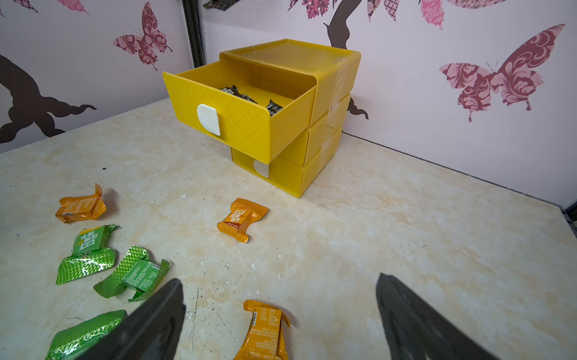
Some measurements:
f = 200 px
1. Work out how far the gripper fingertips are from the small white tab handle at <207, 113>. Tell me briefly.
Straight-line range from the fingertips to the small white tab handle at <207, 113>: 0.22 meters.
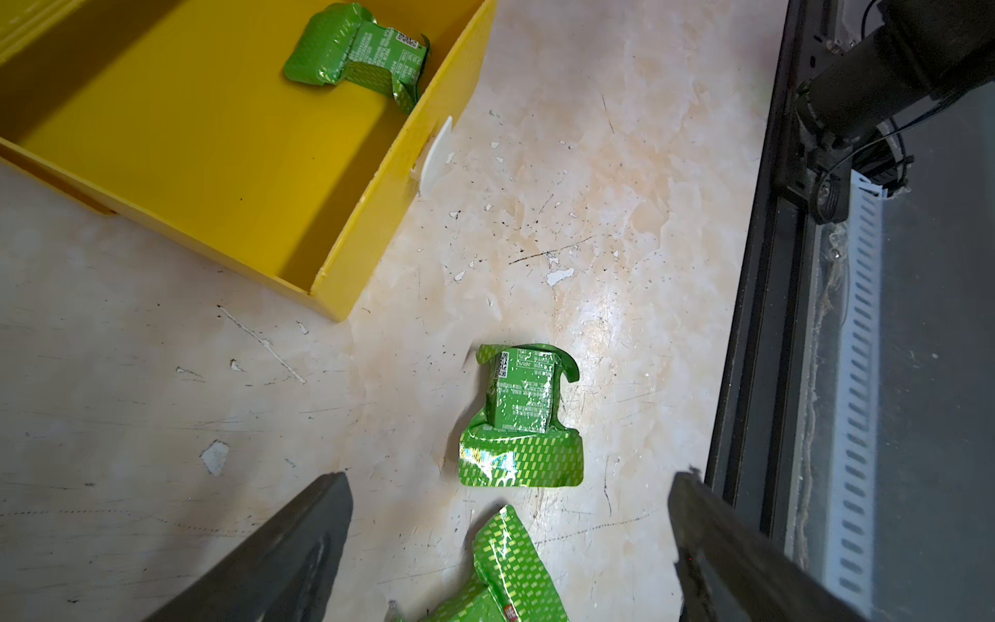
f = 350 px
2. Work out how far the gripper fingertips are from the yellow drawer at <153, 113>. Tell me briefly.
Straight-line range from the fingertips to the yellow drawer at <153, 113>: 0.26 meters.
